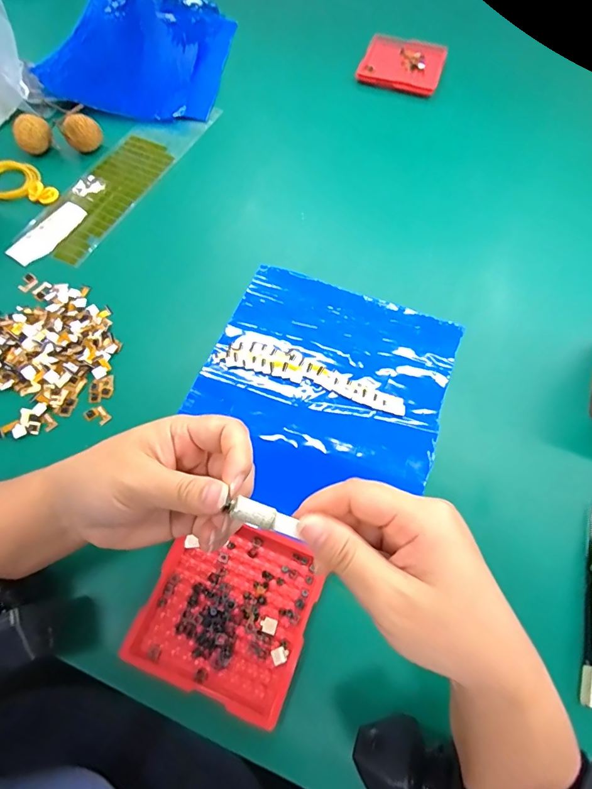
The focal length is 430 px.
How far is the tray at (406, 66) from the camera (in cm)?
56.5
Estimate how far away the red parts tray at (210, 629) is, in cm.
27.4
